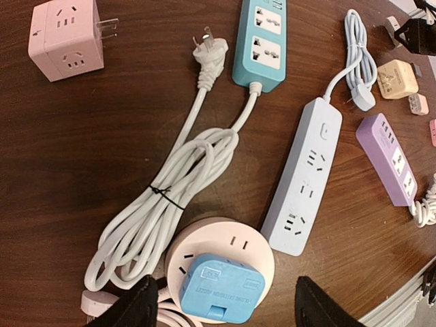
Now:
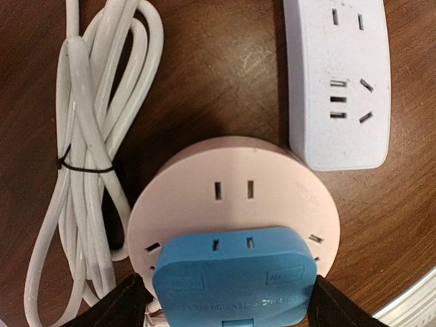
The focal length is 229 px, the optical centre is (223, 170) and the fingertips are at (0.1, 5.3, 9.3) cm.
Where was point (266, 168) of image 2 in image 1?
[254, 238]
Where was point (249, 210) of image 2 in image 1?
[241, 254]
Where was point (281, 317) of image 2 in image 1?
[238, 313]
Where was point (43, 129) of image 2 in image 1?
[136, 161]
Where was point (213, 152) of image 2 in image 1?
[238, 223]
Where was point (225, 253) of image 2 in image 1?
[233, 265]
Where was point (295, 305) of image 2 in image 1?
[249, 306]
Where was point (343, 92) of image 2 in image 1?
[292, 220]
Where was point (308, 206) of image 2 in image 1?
[264, 262]
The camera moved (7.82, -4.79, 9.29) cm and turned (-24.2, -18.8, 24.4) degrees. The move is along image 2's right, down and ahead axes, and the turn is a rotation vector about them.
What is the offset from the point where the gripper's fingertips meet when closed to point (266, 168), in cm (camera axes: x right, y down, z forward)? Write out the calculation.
Same point in image 1: (254, 238)
Lens distortion: small
Without the rotation = (254, 238) rotated by (24.2, 18.8, -24.4) degrees = (342, 105)
Disparity in x = 342 - 266 = 76 px
Pixels from centre = 342 - 223 = 119 px
Depth = (focal length × move right - pixels from centre × move ahead) / disparity = (229 × 7.82 - 119 × 9.29) / 76 = (1790.78 - 1105.51) / 76 = 685.27 / 76 = 9.0 cm
Right of the camera = (x - centre x) × depth / focal length = (266 - 223) × 9.0 / 229 = 1.7 cm
Down from the camera = (y - centre y) × depth / focal length = (168 - 170) × 9.0 / 229 = -0.1 cm
From the fingertips = (right, down, depth) - fingertips = (1.7, -0.1, 9.0) - (0.1, 5.3, 9.3) = (1.6, -5.4, -0.3) cm
If I closed now, would that point be between the fingertips? no
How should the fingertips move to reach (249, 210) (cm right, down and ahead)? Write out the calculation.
Same point in image 1: (241, 254)
Lens distortion: small
Without the rotation = (241, 254) rotated by (24.2, 18.8, -24.4) degrees = (332, 127)
Disparity in x = 332 - 249 = 83 px
Pixels from centre = 332 - 223 = 109 px
Depth = (focal length × move right - pixels from centre × move ahead) / disparity = (229 × 7.82 - 109 × 9.29) / 83 = (1790.78 - 1012.61) / 83 = 778.17 / 83 = 9.4 cm
Right of the camera = (x - centre x) × depth / focal length = (249 - 223) × 9.4 / 229 = 1.1 cm
Down from the camera = (y - centre y) × depth / focal length = (210 - 170) × 9.4 / 229 = 1.6 cm
From the fingertips = (right, down, depth) - fingertips = (1.1, 1.6, 9.4) - (0.1, 5.3, 9.3) = (1.0, -3.7, 0.1) cm
If I closed now, would that point be between the fingertips? no
